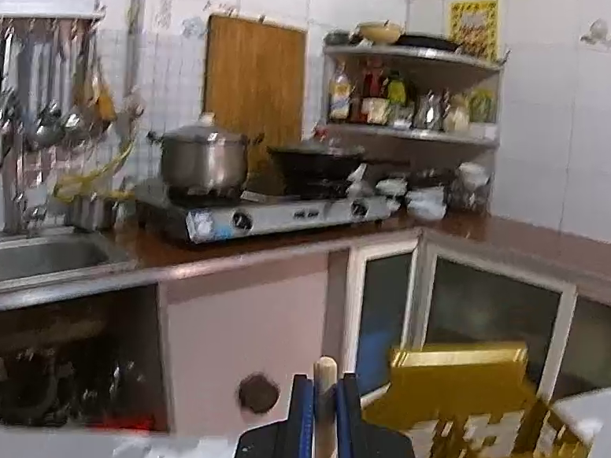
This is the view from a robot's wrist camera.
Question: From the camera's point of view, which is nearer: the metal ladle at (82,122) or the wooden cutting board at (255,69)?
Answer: metal ladle

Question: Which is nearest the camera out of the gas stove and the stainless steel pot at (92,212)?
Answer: gas stove

